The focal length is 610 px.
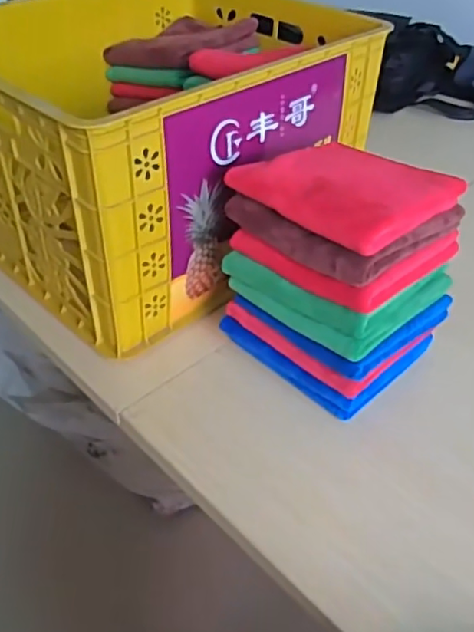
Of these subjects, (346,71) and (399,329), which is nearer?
(399,329)

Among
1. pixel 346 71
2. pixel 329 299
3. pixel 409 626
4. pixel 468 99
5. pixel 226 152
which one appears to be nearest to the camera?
pixel 409 626

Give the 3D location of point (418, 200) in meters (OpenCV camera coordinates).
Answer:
(0.165, -0.106, 0.547)

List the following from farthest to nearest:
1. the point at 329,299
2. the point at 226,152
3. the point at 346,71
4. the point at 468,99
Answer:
the point at 468,99
the point at 346,71
the point at 226,152
the point at 329,299

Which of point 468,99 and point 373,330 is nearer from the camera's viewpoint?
point 373,330

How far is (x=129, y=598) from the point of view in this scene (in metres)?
1.436

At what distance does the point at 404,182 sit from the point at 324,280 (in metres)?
0.124

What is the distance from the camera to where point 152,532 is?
54.37 inches

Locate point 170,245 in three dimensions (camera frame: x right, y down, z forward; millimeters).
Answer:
(-71, -78, 656)

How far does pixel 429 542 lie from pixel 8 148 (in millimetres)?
570

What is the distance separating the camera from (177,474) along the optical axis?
59.2cm

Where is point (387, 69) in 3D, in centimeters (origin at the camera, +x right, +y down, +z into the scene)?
(35.2, -57.7, 138.9)

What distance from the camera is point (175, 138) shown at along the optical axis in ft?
1.895

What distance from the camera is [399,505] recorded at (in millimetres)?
580

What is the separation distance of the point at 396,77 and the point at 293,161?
95.2 centimetres

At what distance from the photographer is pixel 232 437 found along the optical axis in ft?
2.100

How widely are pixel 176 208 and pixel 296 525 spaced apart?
12.99 inches

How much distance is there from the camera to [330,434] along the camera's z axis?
65.1 cm

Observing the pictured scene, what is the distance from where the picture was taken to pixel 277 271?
589mm

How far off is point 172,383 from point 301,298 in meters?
0.188

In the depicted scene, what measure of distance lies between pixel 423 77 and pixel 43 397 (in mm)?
1220

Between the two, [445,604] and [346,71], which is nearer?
[445,604]

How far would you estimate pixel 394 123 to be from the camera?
1297 mm
